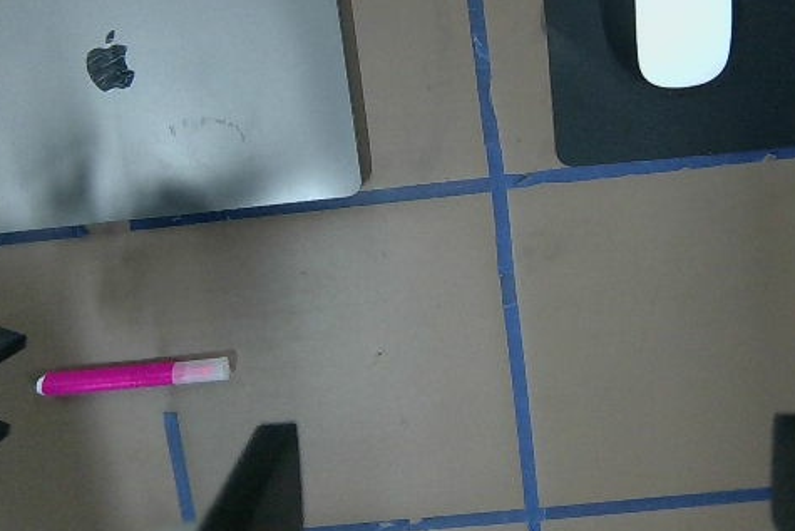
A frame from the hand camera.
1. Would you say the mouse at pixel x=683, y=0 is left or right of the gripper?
right
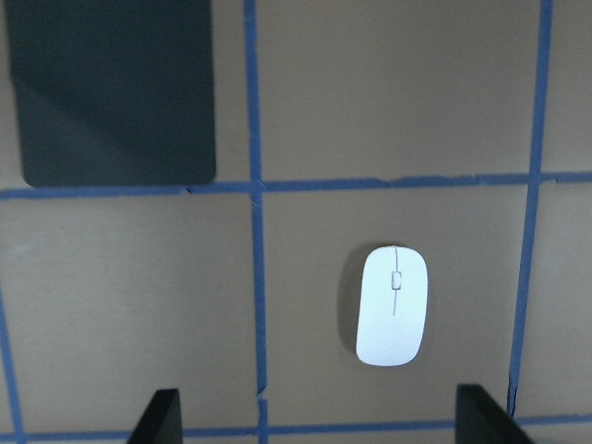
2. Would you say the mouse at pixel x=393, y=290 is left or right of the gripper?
right
